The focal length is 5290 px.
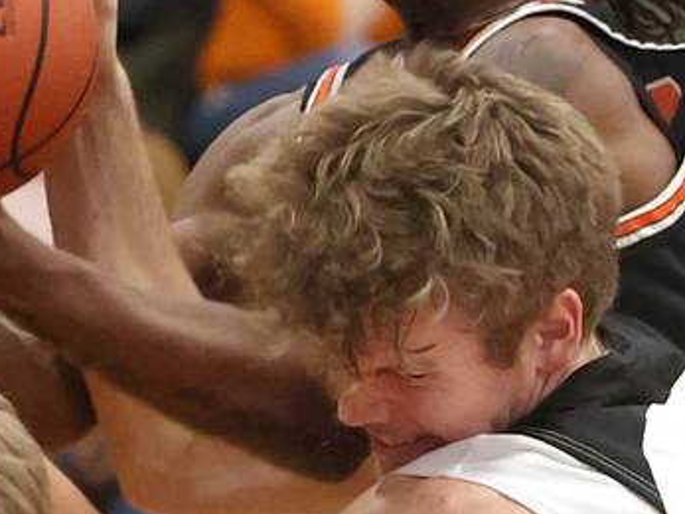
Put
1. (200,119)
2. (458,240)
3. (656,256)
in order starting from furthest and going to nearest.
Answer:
(200,119) → (656,256) → (458,240)

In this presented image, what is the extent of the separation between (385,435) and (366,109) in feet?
1.18

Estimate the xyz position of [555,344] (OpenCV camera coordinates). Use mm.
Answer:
(203, 83, 5031)

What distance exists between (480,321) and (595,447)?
203 mm

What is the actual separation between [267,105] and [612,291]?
5.34 ft

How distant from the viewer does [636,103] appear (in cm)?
565

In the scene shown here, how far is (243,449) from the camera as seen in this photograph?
5.73 m

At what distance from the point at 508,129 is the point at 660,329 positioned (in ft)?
3.00

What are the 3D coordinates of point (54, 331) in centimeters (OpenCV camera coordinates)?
(-29, 8, 538)

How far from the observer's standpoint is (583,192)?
4.90 metres

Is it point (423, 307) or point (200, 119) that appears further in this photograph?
point (200, 119)

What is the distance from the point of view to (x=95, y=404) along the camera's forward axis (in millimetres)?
5837

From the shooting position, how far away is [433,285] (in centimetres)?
483

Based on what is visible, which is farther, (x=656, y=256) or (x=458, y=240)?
(x=656, y=256)

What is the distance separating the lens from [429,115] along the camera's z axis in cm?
493

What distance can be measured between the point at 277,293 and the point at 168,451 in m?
0.85

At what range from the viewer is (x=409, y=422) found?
5094mm

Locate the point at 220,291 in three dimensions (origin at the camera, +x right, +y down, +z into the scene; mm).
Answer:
(-148, 42, 6402)

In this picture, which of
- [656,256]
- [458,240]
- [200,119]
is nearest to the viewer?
[458,240]

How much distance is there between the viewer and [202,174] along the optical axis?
654 centimetres

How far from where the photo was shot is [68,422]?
20.0 ft

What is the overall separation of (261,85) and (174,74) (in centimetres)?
70

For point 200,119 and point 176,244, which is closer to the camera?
point 176,244
